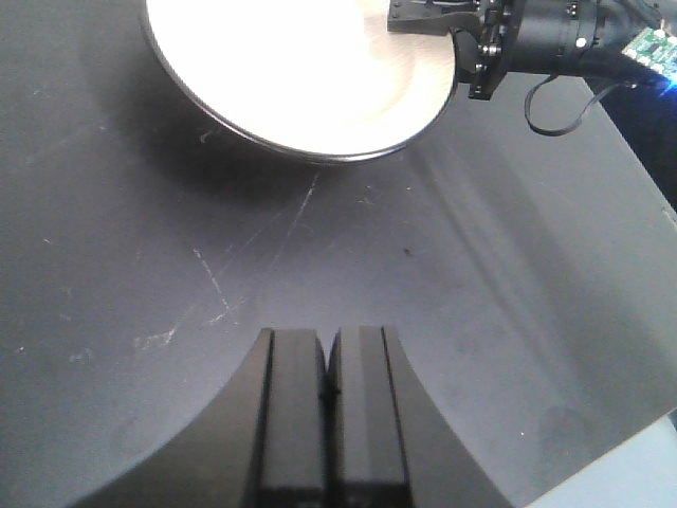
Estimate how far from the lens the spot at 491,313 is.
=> 41.2 cm
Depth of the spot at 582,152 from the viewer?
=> 58.5 cm
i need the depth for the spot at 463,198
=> 46.6 cm
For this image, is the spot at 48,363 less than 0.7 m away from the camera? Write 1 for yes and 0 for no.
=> 1
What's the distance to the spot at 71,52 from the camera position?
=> 37.5 cm
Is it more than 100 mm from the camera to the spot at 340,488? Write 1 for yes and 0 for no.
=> 0
